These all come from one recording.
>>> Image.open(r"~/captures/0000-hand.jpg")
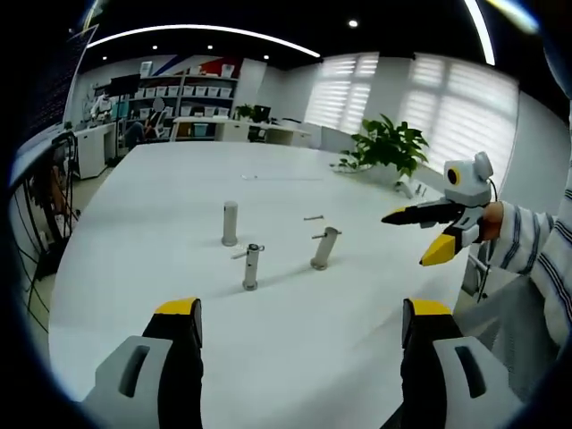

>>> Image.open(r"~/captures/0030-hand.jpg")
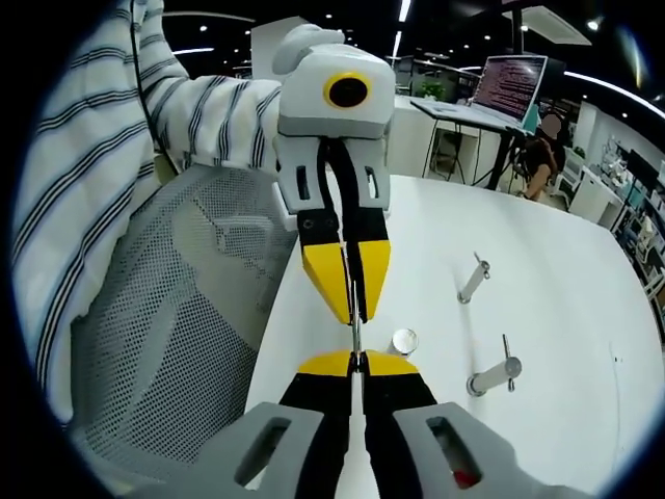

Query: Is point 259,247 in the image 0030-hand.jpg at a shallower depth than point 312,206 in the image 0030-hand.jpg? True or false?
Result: false
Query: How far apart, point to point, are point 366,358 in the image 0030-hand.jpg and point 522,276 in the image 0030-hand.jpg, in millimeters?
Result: approximately 317 mm
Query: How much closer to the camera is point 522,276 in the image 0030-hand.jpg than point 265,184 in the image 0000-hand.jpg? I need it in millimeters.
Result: 249 mm
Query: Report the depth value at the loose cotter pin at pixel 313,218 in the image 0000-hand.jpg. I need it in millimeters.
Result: approximately 407 mm
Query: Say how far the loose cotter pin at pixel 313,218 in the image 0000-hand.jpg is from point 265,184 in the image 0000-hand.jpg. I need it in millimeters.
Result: approximately 191 mm
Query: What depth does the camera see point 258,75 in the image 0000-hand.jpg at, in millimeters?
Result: approximately 4029 mm
